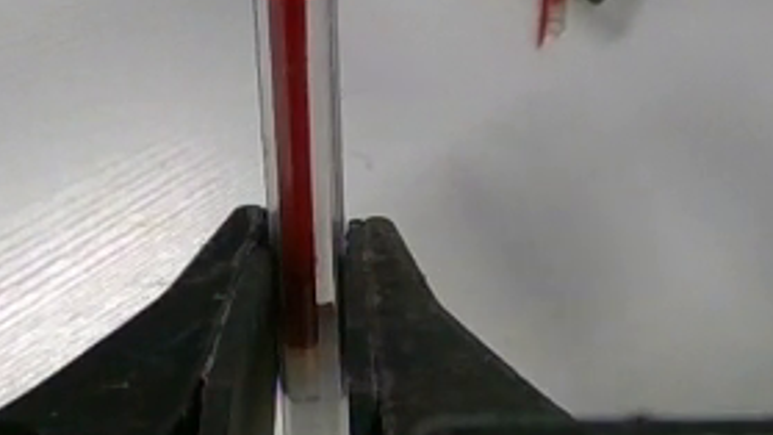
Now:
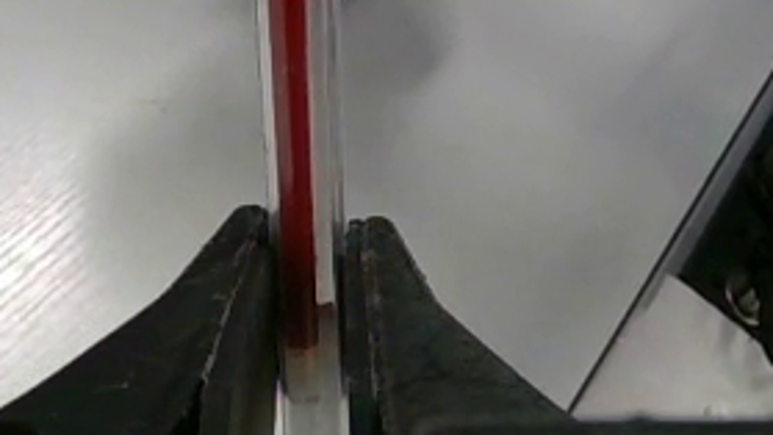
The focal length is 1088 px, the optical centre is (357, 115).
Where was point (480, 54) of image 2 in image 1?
[674, 156]
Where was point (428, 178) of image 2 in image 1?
[609, 272]
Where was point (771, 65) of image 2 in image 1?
out of view
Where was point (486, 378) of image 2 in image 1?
on the gripper
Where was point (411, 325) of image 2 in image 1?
on the gripper
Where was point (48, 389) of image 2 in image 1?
on the gripper
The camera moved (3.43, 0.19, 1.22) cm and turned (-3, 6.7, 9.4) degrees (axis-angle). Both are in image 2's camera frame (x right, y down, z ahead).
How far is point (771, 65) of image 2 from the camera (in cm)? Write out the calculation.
Same point in image 1: out of view, so can't triangulate
Depth ~ 67.2 cm
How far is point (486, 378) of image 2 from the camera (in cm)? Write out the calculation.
Same point in image 1: it moves with the camera, so can't triangulate
Depth ~ 8.8 cm
